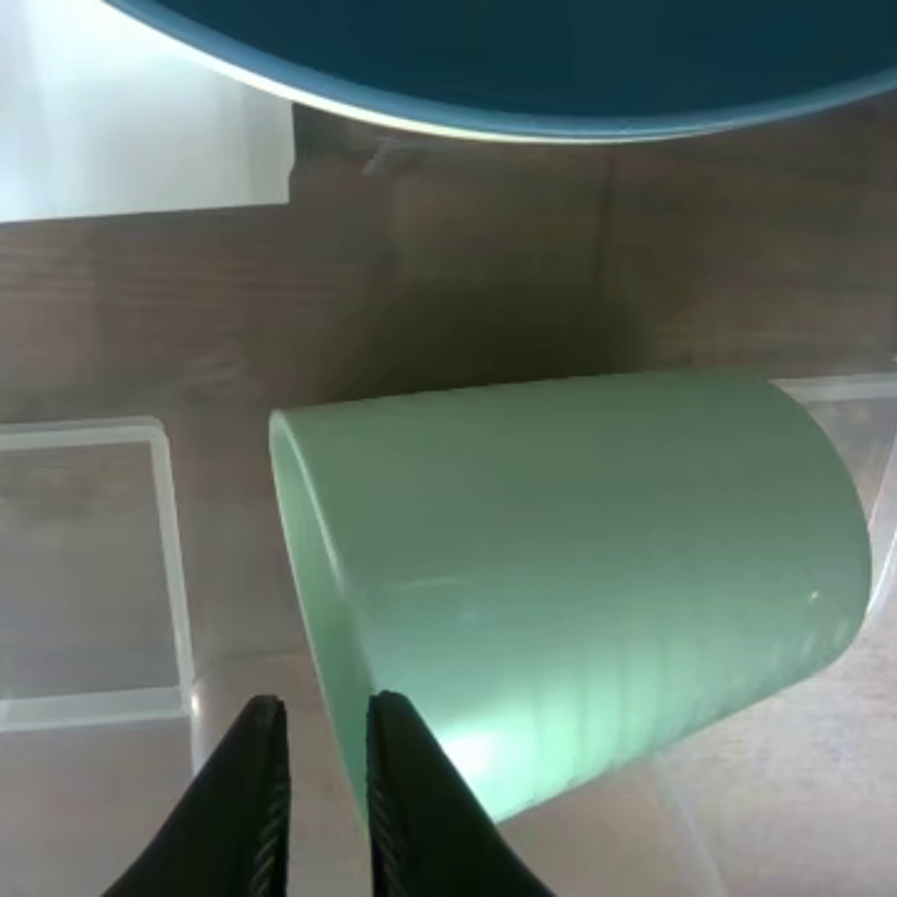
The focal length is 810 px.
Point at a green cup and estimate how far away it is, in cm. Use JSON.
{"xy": [579, 546], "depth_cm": 12.0}
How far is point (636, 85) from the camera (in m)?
0.09
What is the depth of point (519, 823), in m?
0.24
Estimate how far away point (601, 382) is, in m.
0.15
